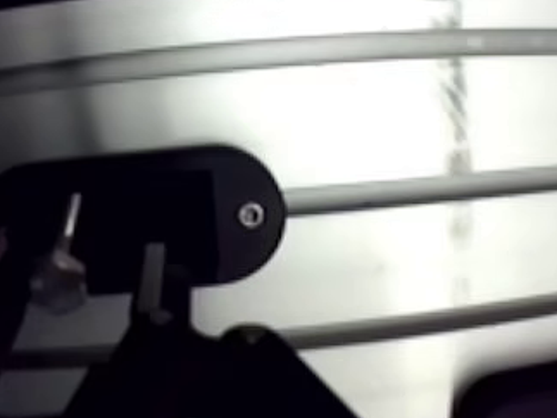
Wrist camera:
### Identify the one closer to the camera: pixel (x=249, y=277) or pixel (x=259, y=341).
In the depth comparison of pixel (x=249, y=277) and pixel (x=259, y=341), the closer one is pixel (x=259, y=341).

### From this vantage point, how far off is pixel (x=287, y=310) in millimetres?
Pixel (x=287, y=310) sits 230 mm from the camera.

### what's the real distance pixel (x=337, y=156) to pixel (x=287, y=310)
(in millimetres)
The segment joining pixel (x=337, y=156) and pixel (x=287, y=310) has a length of 56 mm.

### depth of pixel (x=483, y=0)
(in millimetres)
In camera coordinates, pixel (x=483, y=0) has a depth of 213 mm.

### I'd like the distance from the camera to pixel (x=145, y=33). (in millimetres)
The distance from the camera to pixel (x=145, y=33) is 203 mm.

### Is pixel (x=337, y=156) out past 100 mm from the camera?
Yes

